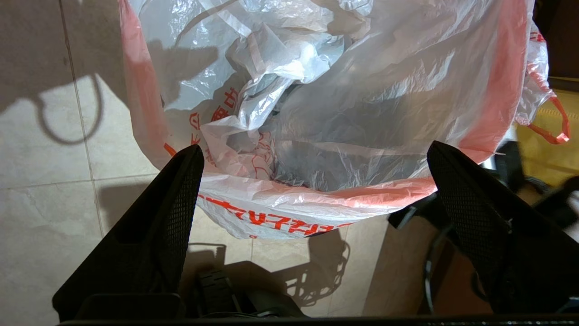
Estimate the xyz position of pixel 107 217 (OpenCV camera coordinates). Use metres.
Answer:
(-0.336, 0.092, 0.541)

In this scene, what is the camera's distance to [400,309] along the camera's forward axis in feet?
4.09

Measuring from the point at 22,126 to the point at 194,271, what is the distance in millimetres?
428

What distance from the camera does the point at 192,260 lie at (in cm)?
66.7

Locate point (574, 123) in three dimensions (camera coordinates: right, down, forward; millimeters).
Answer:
(537, -83, 544)

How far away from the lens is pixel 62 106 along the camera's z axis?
445mm

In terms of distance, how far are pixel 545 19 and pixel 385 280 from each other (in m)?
0.96

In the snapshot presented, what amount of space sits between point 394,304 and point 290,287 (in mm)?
606

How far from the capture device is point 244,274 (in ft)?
2.48

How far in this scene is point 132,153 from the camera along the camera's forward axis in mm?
519

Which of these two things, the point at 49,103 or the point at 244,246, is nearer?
the point at 49,103

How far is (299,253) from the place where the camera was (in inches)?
32.32

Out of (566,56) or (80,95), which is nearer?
(80,95)

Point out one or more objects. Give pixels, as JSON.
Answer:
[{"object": "new bag", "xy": [317, 113]}]

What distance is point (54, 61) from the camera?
16.55 inches

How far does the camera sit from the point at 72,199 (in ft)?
1.65

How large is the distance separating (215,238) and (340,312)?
24.51 inches

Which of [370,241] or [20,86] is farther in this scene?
[370,241]
